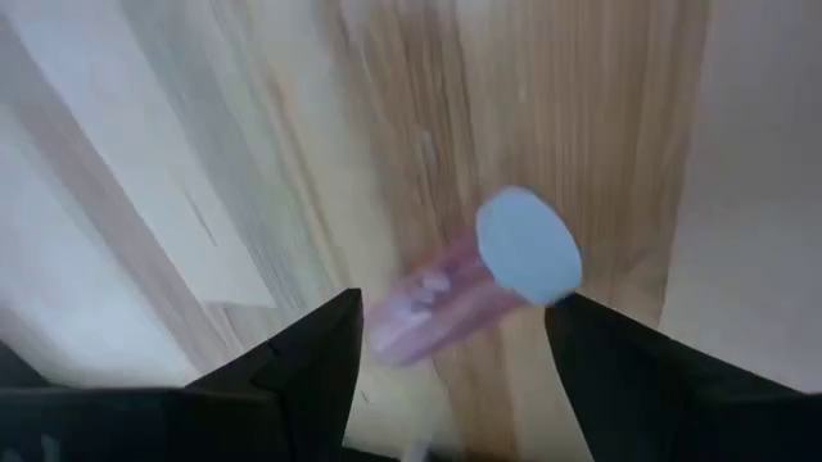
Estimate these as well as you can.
Operator: Q: how far are the fingertips from the pink medicine bottle near (x=469, y=289), in m?
Robot: 0.014 meters.
